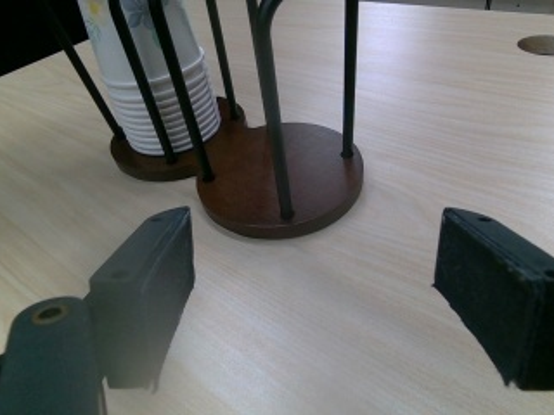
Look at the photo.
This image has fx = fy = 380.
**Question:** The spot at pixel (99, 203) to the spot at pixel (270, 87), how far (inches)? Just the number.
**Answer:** 6.6

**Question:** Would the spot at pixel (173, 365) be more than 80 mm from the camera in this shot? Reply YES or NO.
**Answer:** YES

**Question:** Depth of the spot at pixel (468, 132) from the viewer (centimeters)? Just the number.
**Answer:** 26.1

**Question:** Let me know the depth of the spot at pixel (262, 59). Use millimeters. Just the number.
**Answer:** 143

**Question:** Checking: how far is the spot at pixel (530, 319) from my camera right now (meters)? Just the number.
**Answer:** 0.066

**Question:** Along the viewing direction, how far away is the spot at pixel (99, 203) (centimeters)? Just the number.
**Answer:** 25.9

